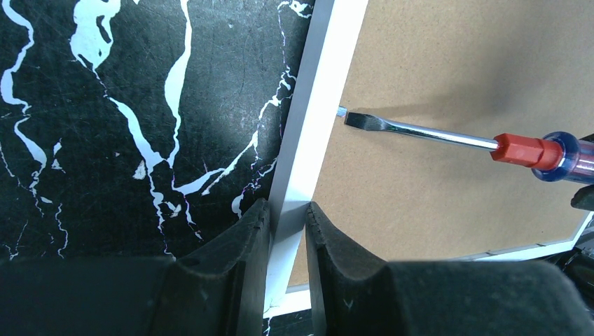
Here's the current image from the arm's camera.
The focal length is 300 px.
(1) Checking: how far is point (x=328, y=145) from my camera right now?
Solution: 14.6 centimeters.
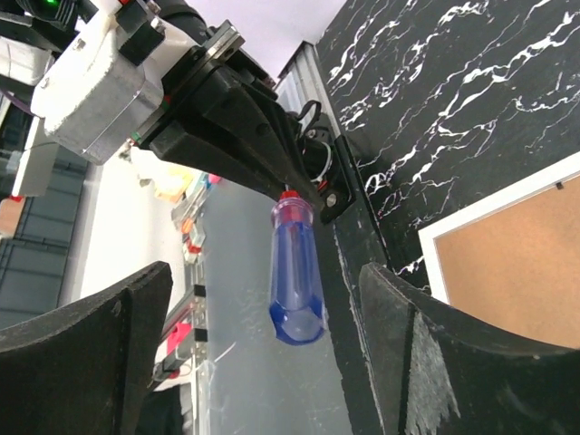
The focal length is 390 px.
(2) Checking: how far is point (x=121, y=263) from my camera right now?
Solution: 219.9 centimeters.
